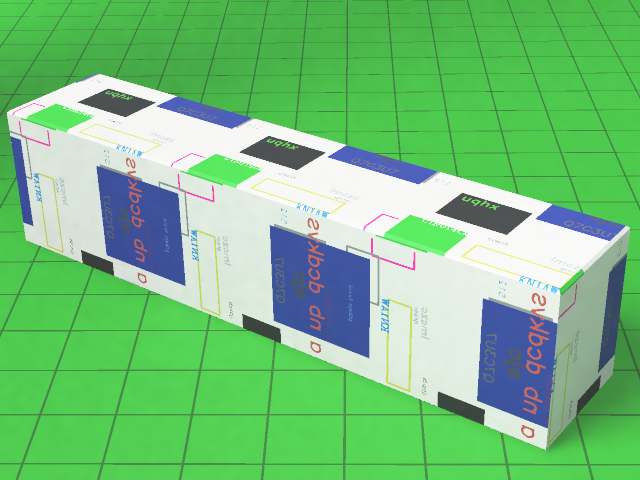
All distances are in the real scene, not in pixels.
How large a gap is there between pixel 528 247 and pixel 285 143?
0.09 metres

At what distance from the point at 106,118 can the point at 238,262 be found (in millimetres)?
67

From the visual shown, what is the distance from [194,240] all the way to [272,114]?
0.15 metres

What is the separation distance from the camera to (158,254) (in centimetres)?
36.4

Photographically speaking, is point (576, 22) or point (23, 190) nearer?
point (23, 190)

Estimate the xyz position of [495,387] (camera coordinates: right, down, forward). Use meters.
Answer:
(0.044, 0.037, 0.306)

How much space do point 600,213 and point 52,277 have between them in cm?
18.1

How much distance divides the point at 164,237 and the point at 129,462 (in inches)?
3.09

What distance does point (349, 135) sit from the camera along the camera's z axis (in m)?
0.47

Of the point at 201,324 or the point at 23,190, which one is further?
the point at 23,190

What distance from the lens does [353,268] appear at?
319mm

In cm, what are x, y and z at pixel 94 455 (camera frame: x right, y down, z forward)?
(-5.6, 5.4, 30.7)

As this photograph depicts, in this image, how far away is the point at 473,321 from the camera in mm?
301

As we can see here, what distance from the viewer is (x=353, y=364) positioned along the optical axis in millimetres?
333

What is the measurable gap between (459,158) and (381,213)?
0.14m

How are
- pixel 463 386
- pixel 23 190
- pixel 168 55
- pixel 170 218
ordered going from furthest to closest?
pixel 168 55
pixel 23 190
pixel 170 218
pixel 463 386

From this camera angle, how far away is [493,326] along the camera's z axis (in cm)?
29.8

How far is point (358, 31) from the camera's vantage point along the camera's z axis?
0.57m

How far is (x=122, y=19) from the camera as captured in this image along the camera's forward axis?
0.59 metres

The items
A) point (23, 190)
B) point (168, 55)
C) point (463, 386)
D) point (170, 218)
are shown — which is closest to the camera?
point (463, 386)

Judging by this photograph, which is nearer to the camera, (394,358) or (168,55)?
(394,358)

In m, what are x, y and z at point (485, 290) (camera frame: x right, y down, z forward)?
(0.040, 0.012, 0.295)

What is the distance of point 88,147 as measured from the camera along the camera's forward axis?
0.36 metres
